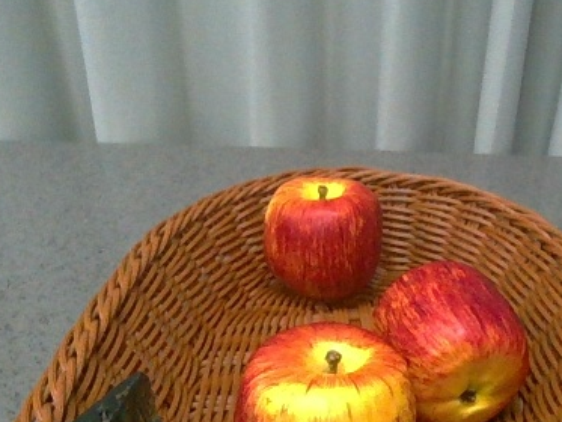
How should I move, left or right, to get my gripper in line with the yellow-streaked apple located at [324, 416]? Left
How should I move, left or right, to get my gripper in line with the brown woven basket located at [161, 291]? Left
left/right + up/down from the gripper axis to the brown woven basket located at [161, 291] 10.1 cm left, 10.2 cm down
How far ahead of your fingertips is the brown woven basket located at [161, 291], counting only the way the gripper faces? About 18.1 cm
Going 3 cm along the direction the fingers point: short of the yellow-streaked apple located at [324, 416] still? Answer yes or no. Yes
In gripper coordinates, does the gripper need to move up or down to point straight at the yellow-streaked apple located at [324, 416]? Down
